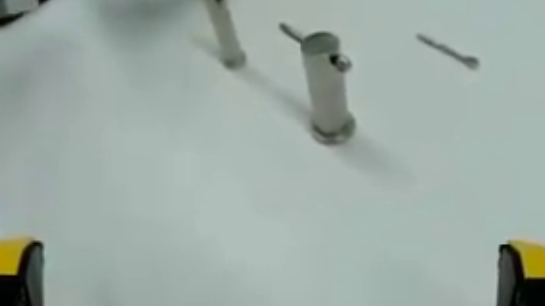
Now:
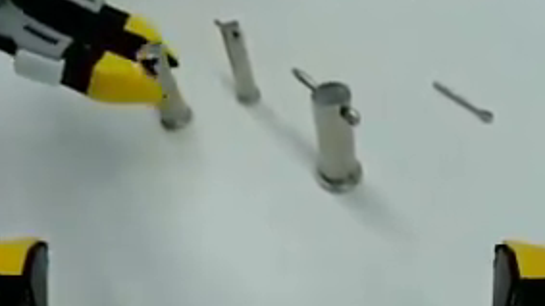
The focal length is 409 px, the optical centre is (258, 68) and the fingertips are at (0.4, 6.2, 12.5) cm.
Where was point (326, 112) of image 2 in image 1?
[316, 61]
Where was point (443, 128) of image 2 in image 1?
[431, 76]
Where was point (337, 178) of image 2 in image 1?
[331, 130]
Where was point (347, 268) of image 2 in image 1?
[348, 219]
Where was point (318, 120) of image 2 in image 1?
[309, 71]
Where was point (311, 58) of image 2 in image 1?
[296, 14]
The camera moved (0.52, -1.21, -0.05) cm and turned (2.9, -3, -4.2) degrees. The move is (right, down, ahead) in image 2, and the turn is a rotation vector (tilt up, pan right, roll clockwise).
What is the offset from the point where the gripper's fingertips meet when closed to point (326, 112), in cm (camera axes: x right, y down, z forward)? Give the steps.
In image 1: (316, 61)
Lens distortion: small
Without the rotation = (316, 61) rotated by (-2.9, 3, 4.2) degrees = (338, 87)
Disparity in y = 87 - 112 = -25 px
Pixels from centre = 87 - 68 = 19 px
Depth = (focal length * move down - pixels from centre * move ahead) / disparity = (409 * (-1.21) - 19 * (-0.05)) / (-25) = (-494.89 - (-0.95)) / (-25) = -493.94 / (-25) = 19.8 cm
Right of the camera = (x - centre x) * depth / focal length = (326 - 258) * 19.8 / 409 = 3.3 cm
Down from the camera = (y - centre y) * depth / focal length = (112 - 68) * 19.8 / 409 = 2.1 cm
From the fingertips = (right, down, depth) - fingertips = (3.3, 2.1, 19.8) - (0.4, 6.2, 12.5) = (2.9, -4.1, 7.3) cm
Between the fingers? no
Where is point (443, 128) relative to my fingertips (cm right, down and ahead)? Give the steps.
In image 1: (431, 76)
Lens distortion: too large to triangulate
Depth ~ 24.1 cm
Right of the camera ~ 11.9 cm
Down from the camera ~ 3.8 cm
From the fingertips = (right, down, depth) - fingertips = (11.9, 3.8, 24.1) - (0.4, 6.2, 12.5) = (11.5, -2.4, 11.6) cm
Between the fingers? no
